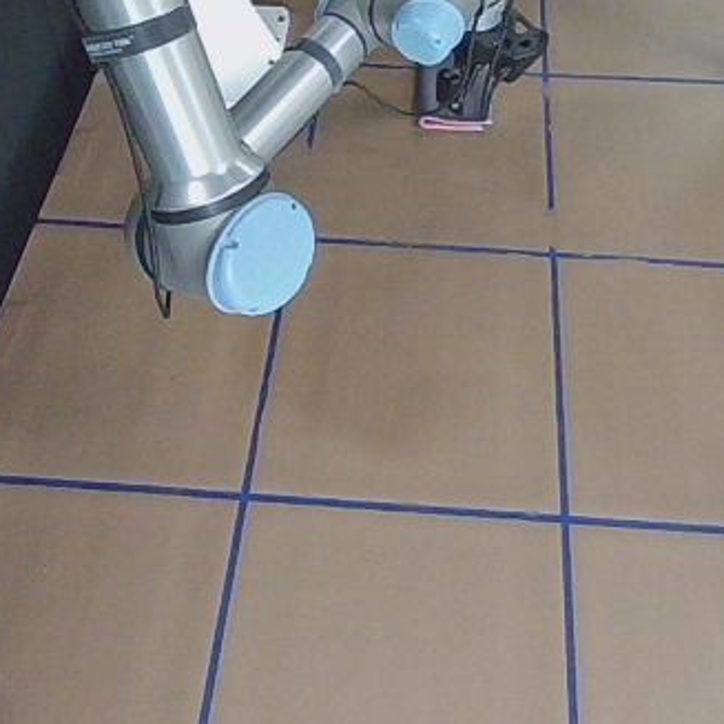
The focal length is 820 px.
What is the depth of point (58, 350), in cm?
113.9
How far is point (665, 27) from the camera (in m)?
1.542
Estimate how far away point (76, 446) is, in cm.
105.9
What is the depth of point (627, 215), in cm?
128.0
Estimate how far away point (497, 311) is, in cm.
117.9
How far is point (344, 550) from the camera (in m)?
0.982
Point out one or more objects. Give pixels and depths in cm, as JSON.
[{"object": "pink towel", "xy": [430, 122], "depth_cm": 137.8}]
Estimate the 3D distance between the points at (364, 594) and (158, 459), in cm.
31.6
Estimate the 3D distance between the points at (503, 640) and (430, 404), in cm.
30.2
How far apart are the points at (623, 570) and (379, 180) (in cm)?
67.6
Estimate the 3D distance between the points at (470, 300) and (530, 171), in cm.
27.6
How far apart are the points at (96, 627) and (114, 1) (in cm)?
69.5
